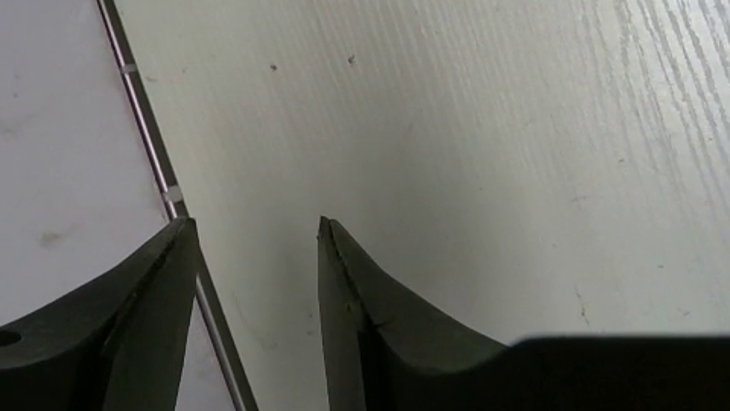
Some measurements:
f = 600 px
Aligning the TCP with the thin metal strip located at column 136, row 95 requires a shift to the left.
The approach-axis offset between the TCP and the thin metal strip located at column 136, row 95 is 12.8 centimetres.
